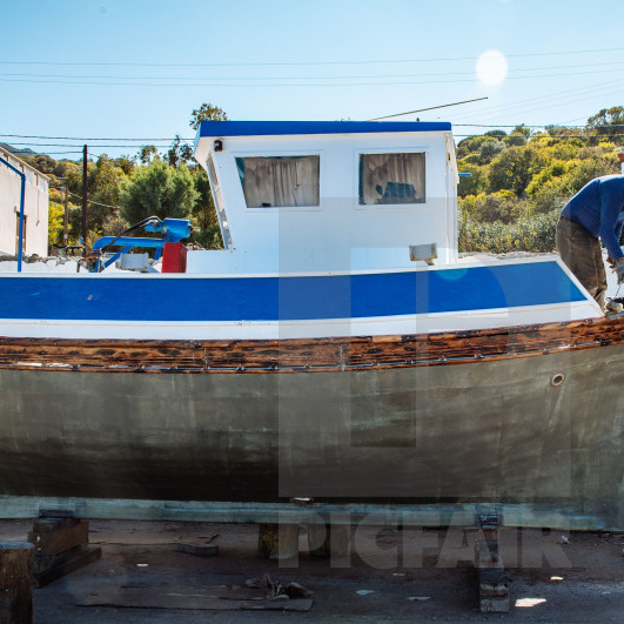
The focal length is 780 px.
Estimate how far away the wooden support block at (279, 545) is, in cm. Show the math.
Edge pixels: (282, 523), (282, 567)
Physical size ≈ 29.4 cm
Size in the image = 567 - 523 = 44 px
Distance from the camera = focal length × physical size / size in the image = 780 × 29.4 / 44 = 521.2 cm
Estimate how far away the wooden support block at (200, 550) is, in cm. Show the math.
Edge pixels: (175, 547), (219, 551)
Physical size ≈ 32.3 cm
Size in the image = √((219 - 175)² + (551 - 547)²) = 44 px
Distance from the camera = focal length × physical size / size in the image = 780 × 32.3 / 44 = 572.6 cm
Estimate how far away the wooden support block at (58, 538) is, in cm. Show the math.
Edge pixels: (28, 536), (88, 536)
Physical size ≈ 37.7 cm
Size in the image = 88 - 28 = 60 px
Distance from the camera = focal length × physical size / size in the image = 780 × 37.7 / 60 = 490.1 cm
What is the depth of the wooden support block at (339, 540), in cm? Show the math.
Edge pixels: (345, 518), (345, 567)
Physical size ≈ 36.0 cm
Size in the image = 567 - 518 = 49 px
Distance from the camera = focal length × physical size / size in the image = 780 × 36.0 / 49 = 573.1 cm
